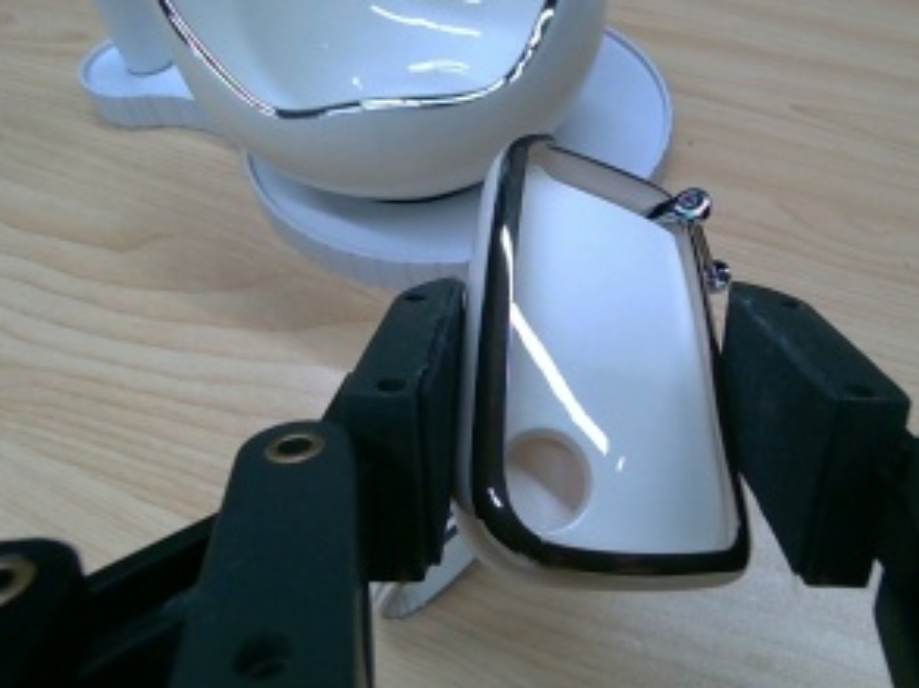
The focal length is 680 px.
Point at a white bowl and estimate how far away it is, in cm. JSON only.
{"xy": [376, 54], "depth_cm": 25.9}
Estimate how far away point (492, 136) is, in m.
0.193
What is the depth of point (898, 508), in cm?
7.2
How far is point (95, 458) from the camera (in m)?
0.197
